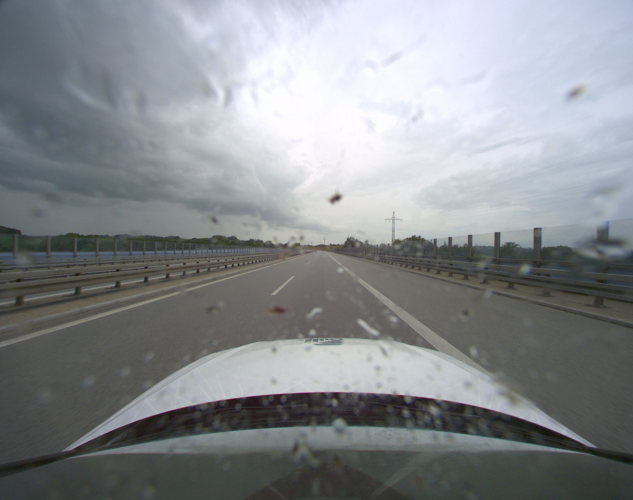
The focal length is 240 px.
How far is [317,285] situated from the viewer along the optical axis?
33.7ft

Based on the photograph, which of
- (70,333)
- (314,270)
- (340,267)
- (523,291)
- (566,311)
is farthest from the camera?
(340,267)

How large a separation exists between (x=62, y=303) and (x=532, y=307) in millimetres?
12190

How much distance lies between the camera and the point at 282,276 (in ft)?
45.7

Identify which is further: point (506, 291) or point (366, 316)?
point (506, 291)

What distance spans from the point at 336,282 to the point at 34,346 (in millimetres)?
9032

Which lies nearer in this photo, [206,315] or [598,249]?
[206,315]

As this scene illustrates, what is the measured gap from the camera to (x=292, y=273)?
15789 mm

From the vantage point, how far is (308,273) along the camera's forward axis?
1591 centimetres

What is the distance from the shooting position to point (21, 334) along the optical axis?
14.6ft

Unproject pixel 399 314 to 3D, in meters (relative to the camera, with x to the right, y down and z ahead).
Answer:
(1.84, 1.52, 5.52)

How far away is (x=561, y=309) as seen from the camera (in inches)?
228

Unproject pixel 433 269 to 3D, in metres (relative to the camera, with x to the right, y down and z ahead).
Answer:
(7.90, 1.42, 16.58)

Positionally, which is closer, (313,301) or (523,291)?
(313,301)

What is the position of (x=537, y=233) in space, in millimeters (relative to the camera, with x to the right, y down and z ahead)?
(7940, -560, 8683)

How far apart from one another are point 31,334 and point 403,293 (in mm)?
8981

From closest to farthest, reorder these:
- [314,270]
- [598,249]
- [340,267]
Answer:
[598,249] → [314,270] → [340,267]

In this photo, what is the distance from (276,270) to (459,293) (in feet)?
42.2

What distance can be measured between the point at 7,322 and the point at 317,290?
7429 millimetres

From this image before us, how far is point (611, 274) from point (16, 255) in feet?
104

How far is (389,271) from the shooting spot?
55.0 feet

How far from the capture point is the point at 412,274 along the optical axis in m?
14.0

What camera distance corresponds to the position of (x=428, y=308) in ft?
19.9
